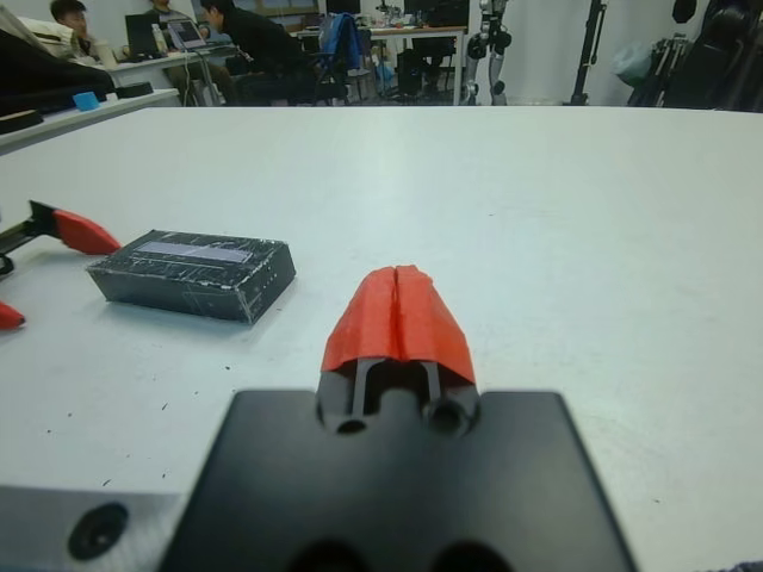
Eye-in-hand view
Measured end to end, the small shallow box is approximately 123 millimeters.
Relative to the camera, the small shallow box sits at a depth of 209 millimeters.
